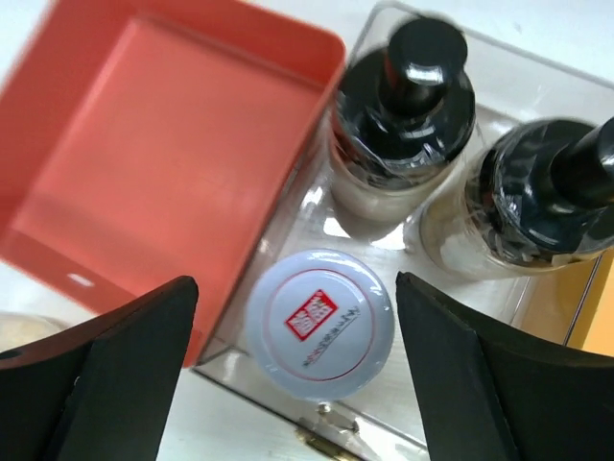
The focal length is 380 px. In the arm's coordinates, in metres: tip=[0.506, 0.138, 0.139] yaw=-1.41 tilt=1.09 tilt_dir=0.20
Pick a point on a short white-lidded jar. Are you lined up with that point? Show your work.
Short white-lidded jar: at (318, 322)
Going straight down, the gripper lands at: (297, 283)
Gap right in the picture ≈ 0.009 m
Gap up in the picture ≈ -0.016 m
Picture right, in the arm's axes = (cos(yaw), sin(yaw)) = (cos(-1.41), sin(-1.41)) = (0.160, -0.987)
Picture up, in the arm's axes = (-sin(yaw), cos(yaw)) = (0.987, 0.160)
Move = gap right × picture right + gap up × picture up = 0.009 × (0.160, -0.987) + (-0.016) × (0.987, 0.160) = (-0.014, -0.011) m
Goal = tip + move = (0.506, 0.138) + (-0.014, -0.011) = (0.492, 0.127) m
Length of the move = √((-0.014)² + (-0.011)²) = 0.018 m
Lined up (within 0.02 m)? 0.018 < 0.02, so yes
